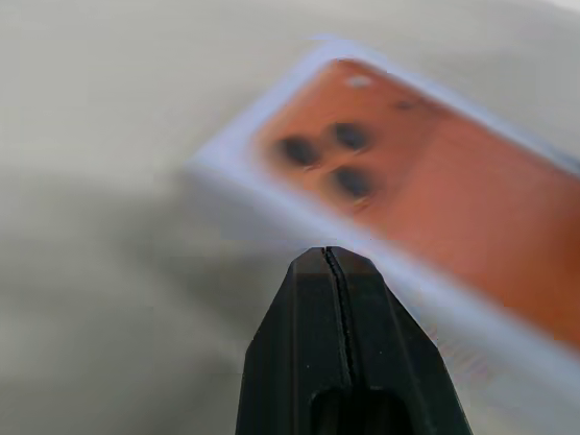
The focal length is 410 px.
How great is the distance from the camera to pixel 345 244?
10.5cm

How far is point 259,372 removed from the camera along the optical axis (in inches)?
2.43

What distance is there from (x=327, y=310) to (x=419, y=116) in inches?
3.52

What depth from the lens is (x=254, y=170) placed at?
11.1 cm

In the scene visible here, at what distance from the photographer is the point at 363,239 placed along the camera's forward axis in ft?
0.354

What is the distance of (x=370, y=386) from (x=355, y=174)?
2.88 inches

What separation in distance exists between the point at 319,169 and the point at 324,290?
0.050m

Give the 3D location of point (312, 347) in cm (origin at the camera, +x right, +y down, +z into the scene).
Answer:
(0.3, 1.9, 6.0)

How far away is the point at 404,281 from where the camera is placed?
0.333 feet

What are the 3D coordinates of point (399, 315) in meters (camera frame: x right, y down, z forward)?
(0.018, 0.017, 0.070)

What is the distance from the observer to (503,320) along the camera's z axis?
3.93 inches

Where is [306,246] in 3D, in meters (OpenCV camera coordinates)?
(0.004, 0.007, 0.105)

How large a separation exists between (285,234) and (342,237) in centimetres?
1.5

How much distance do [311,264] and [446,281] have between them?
0.139ft

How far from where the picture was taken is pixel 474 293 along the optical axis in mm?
102

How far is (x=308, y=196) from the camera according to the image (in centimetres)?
10.8

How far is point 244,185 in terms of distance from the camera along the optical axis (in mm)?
108
